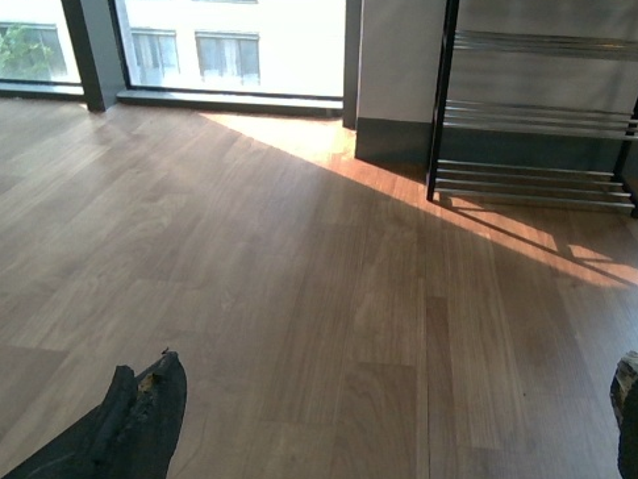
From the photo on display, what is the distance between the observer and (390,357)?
0.81 meters

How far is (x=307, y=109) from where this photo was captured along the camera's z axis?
1.75 metres

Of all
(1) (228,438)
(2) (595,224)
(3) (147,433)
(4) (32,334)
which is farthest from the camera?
(2) (595,224)

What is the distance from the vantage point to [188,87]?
1842 mm

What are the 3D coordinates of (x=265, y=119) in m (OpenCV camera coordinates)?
(-0.182, -0.410, 1.822)

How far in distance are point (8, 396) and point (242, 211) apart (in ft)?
2.04

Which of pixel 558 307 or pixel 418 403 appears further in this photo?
pixel 558 307

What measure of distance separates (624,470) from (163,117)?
1.91m

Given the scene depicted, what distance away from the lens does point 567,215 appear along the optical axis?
3.939 ft

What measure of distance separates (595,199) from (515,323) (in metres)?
0.58

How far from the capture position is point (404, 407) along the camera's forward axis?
721 mm

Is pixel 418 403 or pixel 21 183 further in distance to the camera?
pixel 21 183

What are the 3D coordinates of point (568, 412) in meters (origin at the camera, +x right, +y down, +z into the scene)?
(0.348, 0.241, 0.701)

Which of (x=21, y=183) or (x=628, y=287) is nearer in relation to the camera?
(x=628, y=287)

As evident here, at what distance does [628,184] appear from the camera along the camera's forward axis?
1.32 metres

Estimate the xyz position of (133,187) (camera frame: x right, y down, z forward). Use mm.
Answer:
(-468, -131, 1359)

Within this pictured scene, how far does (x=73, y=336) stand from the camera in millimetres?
863

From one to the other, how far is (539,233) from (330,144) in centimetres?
70.7

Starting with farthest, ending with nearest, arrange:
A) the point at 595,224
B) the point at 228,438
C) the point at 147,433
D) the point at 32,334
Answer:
the point at 595,224 > the point at 32,334 > the point at 228,438 > the point at 147,433

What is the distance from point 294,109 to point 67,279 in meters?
0.98

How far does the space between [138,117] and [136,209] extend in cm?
71.4

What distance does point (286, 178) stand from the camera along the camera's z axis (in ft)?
4.58

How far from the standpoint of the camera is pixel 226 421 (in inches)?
28.00
